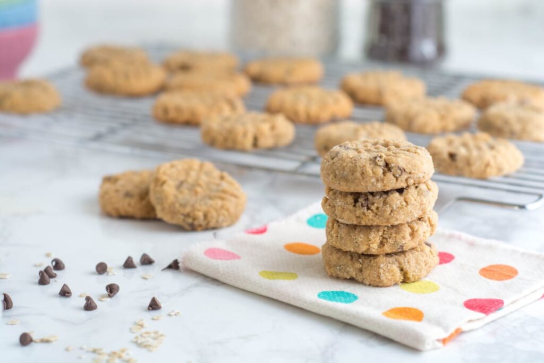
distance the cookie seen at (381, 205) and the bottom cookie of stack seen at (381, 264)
around 1.2 in
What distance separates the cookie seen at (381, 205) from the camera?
around 22.1 in
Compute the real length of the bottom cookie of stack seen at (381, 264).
around 2.1 in
